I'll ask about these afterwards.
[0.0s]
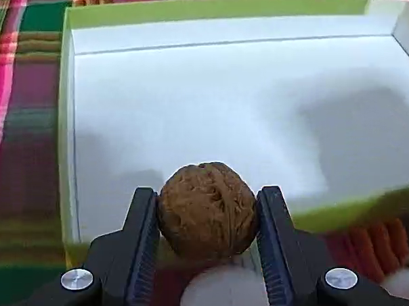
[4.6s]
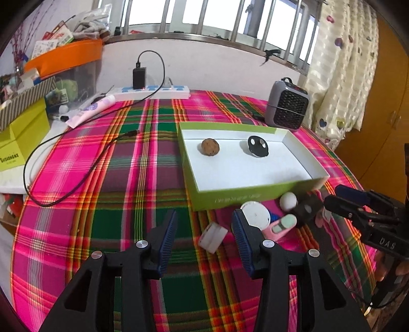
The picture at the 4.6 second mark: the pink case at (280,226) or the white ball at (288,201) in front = pink case
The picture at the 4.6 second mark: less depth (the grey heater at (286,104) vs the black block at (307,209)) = black block
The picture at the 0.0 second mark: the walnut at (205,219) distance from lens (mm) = 105
